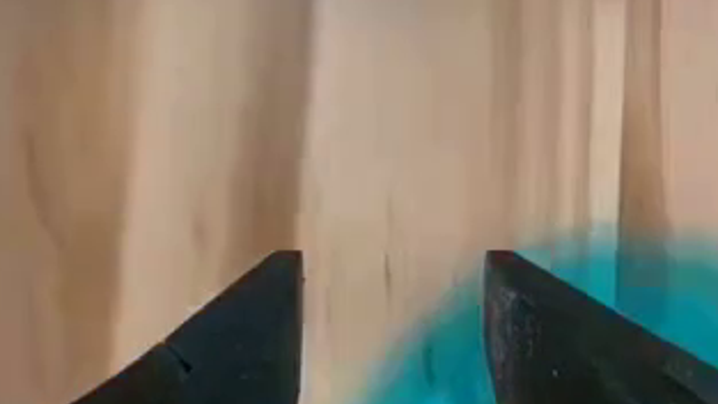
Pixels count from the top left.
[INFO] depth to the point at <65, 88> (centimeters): 19.4
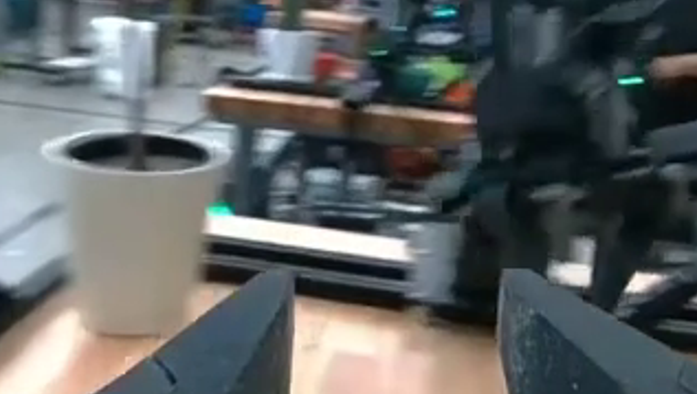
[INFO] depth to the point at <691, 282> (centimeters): 61.3
